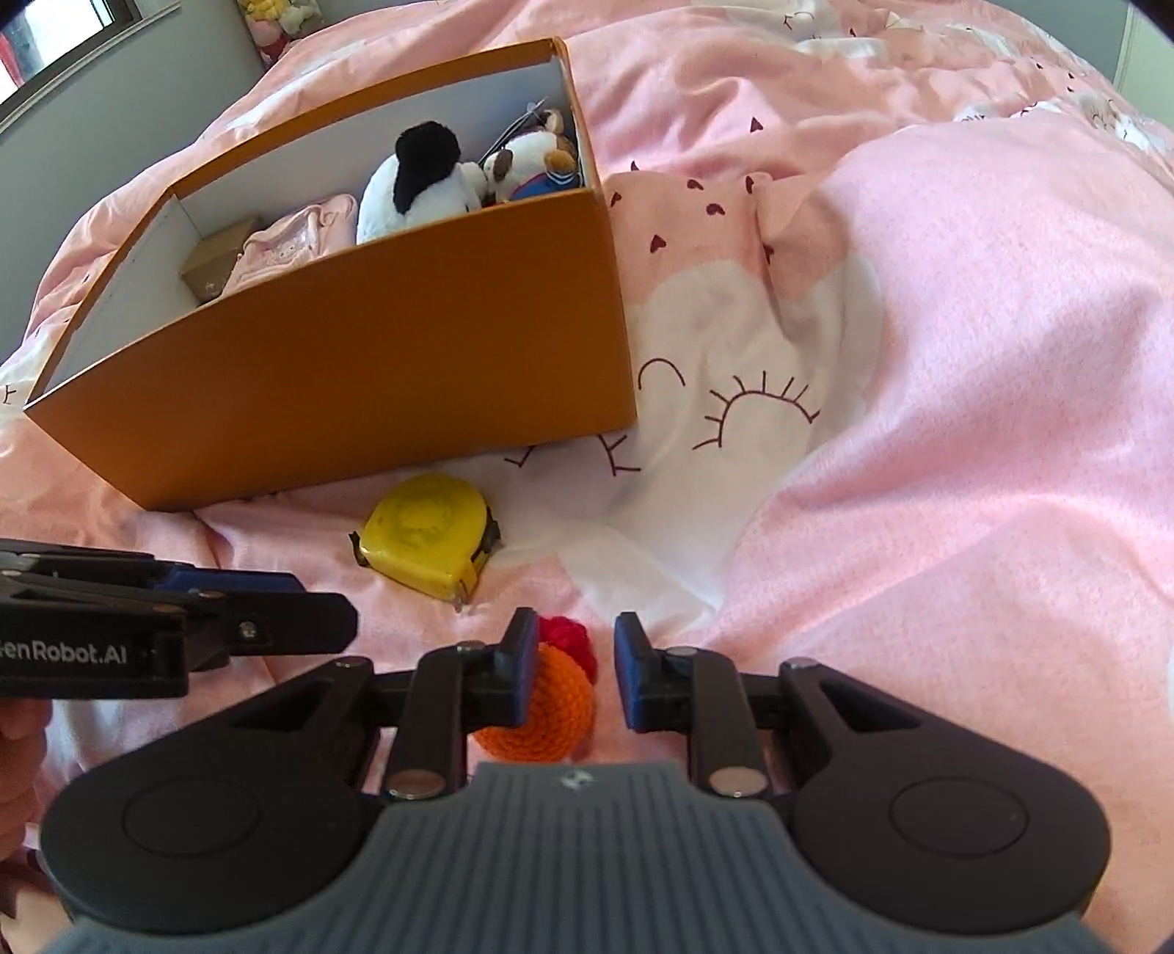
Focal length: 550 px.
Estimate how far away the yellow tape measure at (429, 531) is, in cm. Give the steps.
Physical size: about 5.1 cm
Opposite edges: (403, 585), (456, 477)
Size in pixels = sqrt((456 - 403)^2 + (585 - 477)^2) = 120 px
Distance from the camera = focal length * physical size / size in pixels = 550 * 5.1 / 120 = 23.4 cm
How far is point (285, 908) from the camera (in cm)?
3.4
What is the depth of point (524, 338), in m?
0.181
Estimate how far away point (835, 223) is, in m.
0.199
